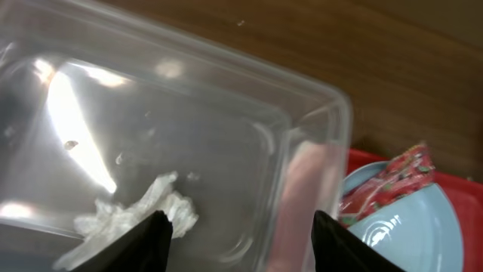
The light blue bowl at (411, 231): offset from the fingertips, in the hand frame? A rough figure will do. Right 20 cm, then down 16 cm, then forward 14 cm.
